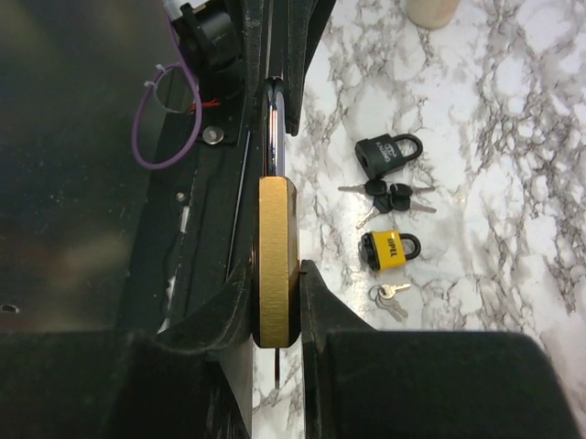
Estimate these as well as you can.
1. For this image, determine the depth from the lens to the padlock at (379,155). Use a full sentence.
The estimated depth of the padlock at (379,155) from the camera is 47.0 cm.
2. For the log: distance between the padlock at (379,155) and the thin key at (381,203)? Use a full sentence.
Going straight from the padlock at (379,155) to the thin key at (381,203) covers 6.4 cm.
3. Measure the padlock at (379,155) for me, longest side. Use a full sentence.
The longest measurement of the padlock at (379,155) is around 9.0 cm.
